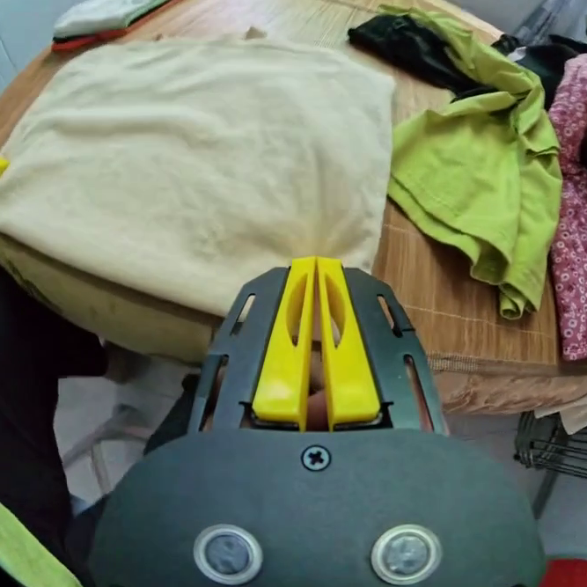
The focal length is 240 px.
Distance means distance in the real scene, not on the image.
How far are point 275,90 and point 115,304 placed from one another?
1.198 feet

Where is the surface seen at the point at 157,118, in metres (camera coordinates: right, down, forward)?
(-0.210, -0.249, 0.275)

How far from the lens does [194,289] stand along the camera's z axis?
0.23 meters

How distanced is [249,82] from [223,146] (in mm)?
153

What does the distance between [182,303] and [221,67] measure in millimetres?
404

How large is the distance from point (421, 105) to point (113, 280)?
1.813ft

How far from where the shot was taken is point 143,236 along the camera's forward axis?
0.24 metres

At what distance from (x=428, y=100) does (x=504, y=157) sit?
0.18m

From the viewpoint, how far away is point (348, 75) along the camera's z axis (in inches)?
11.09

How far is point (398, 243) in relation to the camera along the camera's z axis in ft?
0.85

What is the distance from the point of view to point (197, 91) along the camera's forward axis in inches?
11.40

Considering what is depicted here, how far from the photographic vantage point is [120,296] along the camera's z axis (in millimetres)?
236

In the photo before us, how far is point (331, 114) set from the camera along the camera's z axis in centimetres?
26.8

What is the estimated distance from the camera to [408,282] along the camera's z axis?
9.91 inches

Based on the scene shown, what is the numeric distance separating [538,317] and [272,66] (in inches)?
23.73

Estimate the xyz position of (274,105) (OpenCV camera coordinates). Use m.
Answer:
(-0.035, -0.264, 0.285)

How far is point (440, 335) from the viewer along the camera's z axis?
0.24 metres

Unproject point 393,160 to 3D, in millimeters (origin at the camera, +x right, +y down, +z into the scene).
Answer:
(127, -171, 269)
